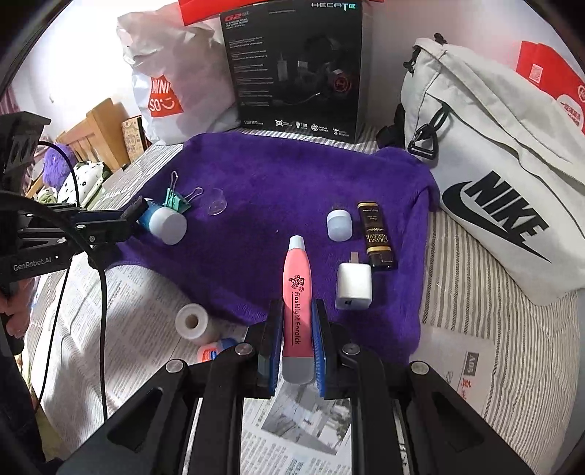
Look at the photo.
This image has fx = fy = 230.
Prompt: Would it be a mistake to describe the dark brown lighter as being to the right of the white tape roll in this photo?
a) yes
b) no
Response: b)

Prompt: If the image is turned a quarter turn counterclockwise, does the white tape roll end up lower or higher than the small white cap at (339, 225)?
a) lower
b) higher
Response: a)

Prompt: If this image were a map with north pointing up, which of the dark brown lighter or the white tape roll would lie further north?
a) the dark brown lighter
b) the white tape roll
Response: a)

